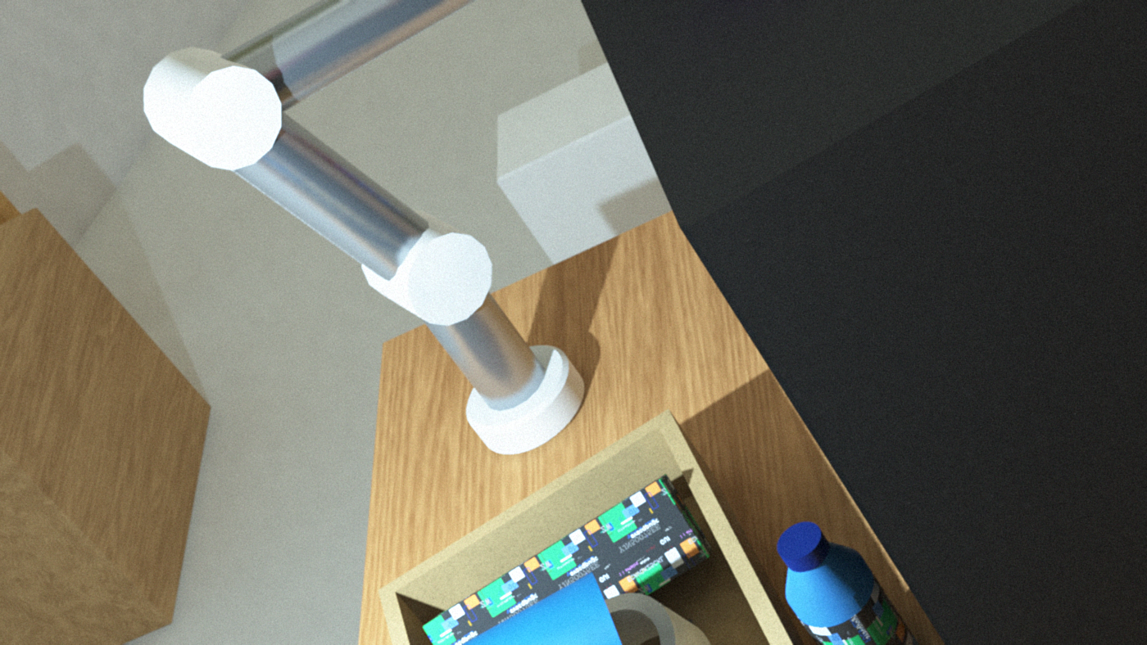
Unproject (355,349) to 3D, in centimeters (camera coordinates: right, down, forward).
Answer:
(-35.1, 4.3, 326.6)

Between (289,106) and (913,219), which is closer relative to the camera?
(913,219)

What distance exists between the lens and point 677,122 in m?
1.036

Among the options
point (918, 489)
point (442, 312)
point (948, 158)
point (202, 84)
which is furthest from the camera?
point (442, 312)

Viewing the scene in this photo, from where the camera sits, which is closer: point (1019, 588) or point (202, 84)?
point (1019, 588)

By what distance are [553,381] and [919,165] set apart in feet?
2.469

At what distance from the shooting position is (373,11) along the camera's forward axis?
59.30 inches

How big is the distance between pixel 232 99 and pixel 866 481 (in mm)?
610

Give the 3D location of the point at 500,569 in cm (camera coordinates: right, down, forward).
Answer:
(-5.6, 18.7, 153.7)

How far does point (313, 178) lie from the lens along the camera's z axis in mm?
1524

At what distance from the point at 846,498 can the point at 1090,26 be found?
1.925 feet

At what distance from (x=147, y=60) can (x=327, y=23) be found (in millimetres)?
2908

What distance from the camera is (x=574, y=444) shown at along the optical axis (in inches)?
65.72

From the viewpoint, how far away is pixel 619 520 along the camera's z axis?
1.429m

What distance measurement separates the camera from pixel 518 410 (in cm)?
168.1

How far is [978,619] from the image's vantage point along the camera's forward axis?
1.137 meters

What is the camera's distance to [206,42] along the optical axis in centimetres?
443.9
